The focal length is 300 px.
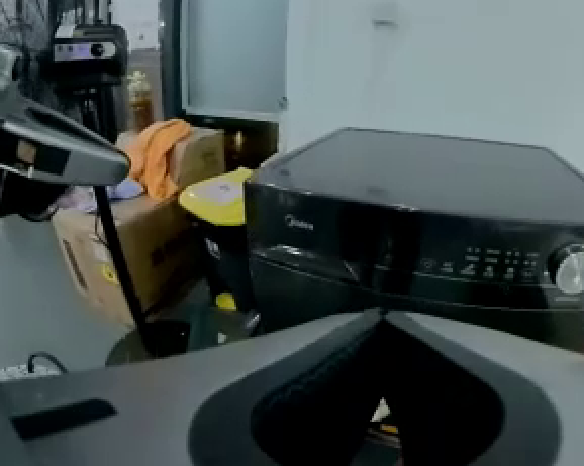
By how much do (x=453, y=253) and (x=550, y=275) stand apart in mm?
136

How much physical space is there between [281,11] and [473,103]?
3.519ft

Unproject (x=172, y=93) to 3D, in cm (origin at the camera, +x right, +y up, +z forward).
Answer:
(-75.7, 79.9, 175.0)

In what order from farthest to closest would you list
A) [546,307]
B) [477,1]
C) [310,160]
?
[477,1] > [310,160] > [546,307]

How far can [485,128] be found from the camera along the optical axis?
2.807ft

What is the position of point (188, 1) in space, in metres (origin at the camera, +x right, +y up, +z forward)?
(-0.695, 1.306, 1.515)

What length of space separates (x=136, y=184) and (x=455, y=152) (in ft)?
4.32

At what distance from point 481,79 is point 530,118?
223mm

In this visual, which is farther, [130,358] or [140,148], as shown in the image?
[140,148]

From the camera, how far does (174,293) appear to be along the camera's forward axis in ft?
4.81

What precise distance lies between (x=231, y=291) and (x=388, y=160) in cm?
98.3

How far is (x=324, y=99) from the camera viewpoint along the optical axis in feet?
3.56

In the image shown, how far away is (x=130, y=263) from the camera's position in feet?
3.98

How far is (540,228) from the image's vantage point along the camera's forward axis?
291 mm

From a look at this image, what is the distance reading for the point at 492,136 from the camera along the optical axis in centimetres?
85.8

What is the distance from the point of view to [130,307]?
3.383ft

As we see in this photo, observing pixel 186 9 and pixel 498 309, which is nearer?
pixel 498 309

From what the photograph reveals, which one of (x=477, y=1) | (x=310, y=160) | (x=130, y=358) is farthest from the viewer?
(x=130, y=358)

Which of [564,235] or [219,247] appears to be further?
[219,247]

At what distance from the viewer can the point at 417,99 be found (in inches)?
36.34

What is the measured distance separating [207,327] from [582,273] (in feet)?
3.89

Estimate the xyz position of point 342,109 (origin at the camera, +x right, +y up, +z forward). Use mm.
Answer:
(175, 458, 1068)

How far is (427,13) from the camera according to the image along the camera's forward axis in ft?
2.52
